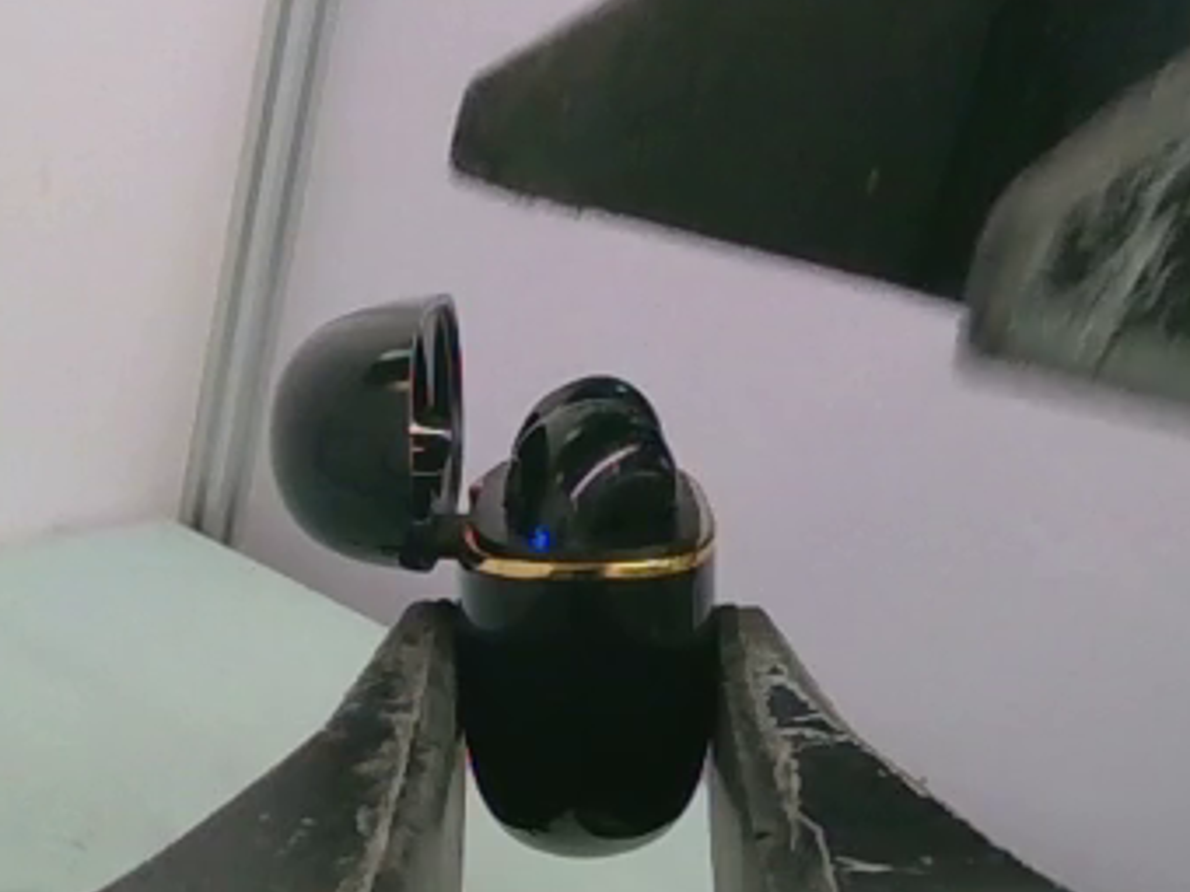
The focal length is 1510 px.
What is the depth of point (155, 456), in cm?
93.6
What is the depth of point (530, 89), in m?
0.186
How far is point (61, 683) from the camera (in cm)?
72.9
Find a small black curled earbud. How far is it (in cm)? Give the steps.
Location: (572, 540)
Endpoints: (375, 312), (694, 793)
Apparent span = sqrt((694 - 375)^2 + (793 - 312)^2) = 577 px
Actual span ≈ 4.9 cm
Depth = focal length * actual span / apparent span = 1510 * 4.9 / 577 = 12.8 cm
